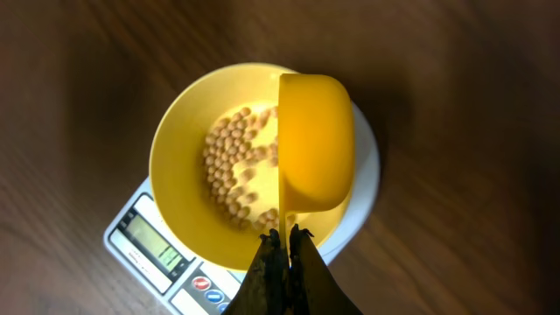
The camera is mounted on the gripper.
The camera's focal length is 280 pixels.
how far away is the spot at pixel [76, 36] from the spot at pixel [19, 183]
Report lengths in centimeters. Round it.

They're about 15 cm apart.

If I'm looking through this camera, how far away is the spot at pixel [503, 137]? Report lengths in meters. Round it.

It's about 0.23 m away.

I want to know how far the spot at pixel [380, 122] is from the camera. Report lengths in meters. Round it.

It's roughly 0.24 m from the lens.

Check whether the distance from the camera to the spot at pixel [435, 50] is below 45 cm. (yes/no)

yes

